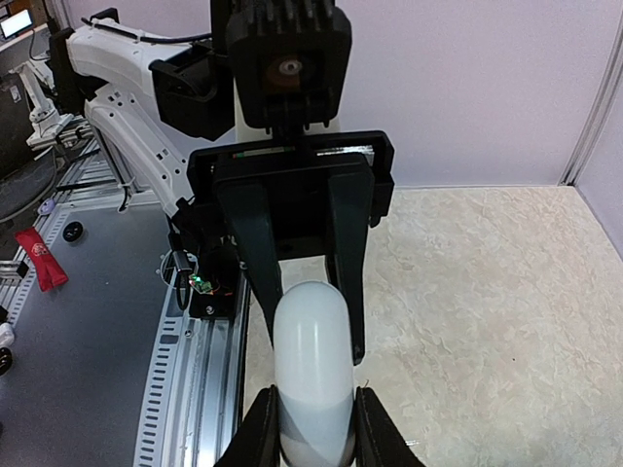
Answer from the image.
Quick one: depth of the spot at pixel (373,96)?
(1) 52.2 cm (2) 24.6 cm
1
Which is nearer in depth, the spot at pixel (557,152) or the spot at pixel (557,266)?
(1) the spot at pixel (557,152) (2) the spot at pixel (557,266)
2
Between the spot at pixel (557,266) and the spot at pixel (530,365), what's the distance?
(1) 5.0 cm (2) 20.4 cm (3) 10.1 cm
2
Pick the farther one: the spot at pixel (530,365) or the spot at pixel (418,280).
(1) the spot at pixel (418,280) (2) the spot at pixel (530,365)
1
Estimate the distance that separates the spot at pixel (373,96) and the spot at pixel (236,59).
(1) 86.1 cm (2) 152.3 cm (3) 269.3 cm (4) 48.7 cm
4
Please give distance of the spot at pixel (384,299) from the spot at pixel (557,152).
(1) 54.8 cm (2) 34.5 cm
1
I need to know: is the spot at pixel (236,59) nearer the camera than the spot at pixel (384,299) is?
(1) No (2) Yes
2
